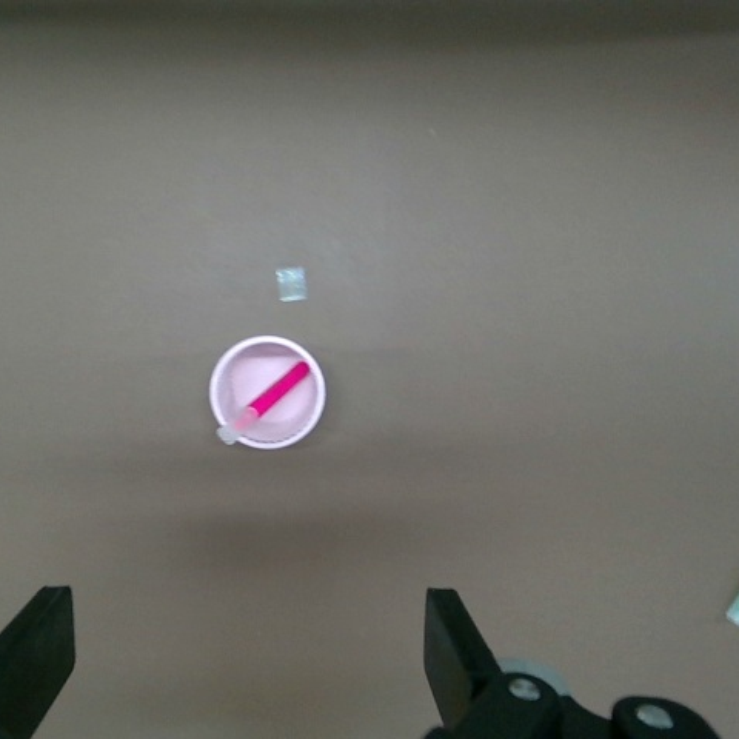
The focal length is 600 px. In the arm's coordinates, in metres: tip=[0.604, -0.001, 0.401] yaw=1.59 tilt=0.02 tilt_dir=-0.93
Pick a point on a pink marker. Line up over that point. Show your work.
Pink marker: at (262, 404)
Where the gripper would land: (284, 402)
Gap right in the picture ≈ -0.018 m
Gap up in the picture ≈ 0.005 m
Picture right, in the arm's axes = (cos(yaw), sin(yaw)) = (cos(1.59), sin(1.59)) = (-0.019, 1.000)
Picture up, in the arm's axes = (-sin(yaw), cos(yaw)) = (-1.000, -0.019)
Move = gap right · picture right + gap up · picture up = -0.018 · (-0.019, 1.000) + 0.005 · (-1.000, -0.019) = (-0.005, -0.018) m
Target = tip + move = (0.604, -0.001) + (-0.005, -0.018) = (0.599, -0.019) m
Distance to move = √((-0.005)² + (-0.018)²) = 0.019 m
Lined up to begin with (within 0.02 m)? 0.019 < 0.02, so yes
